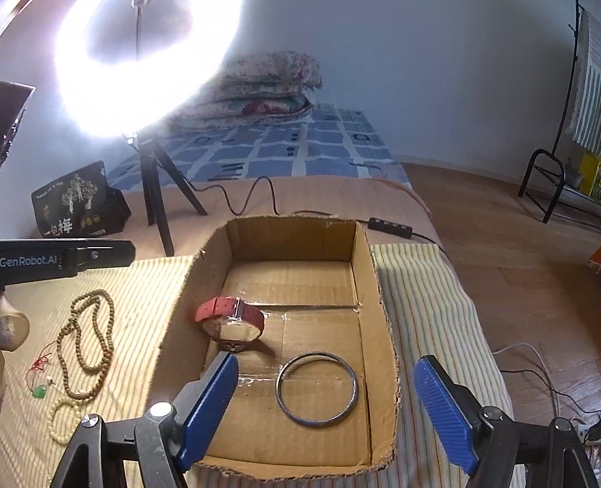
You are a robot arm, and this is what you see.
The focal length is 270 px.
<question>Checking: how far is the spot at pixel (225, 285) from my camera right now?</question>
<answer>31.8 cm.</answer>
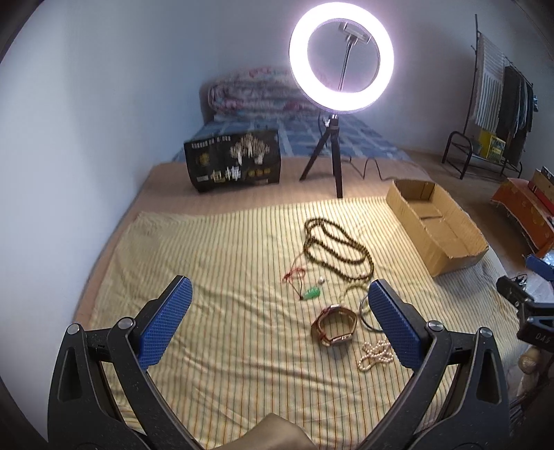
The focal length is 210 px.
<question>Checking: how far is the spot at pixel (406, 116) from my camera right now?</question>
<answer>159.9 cm.</answer>
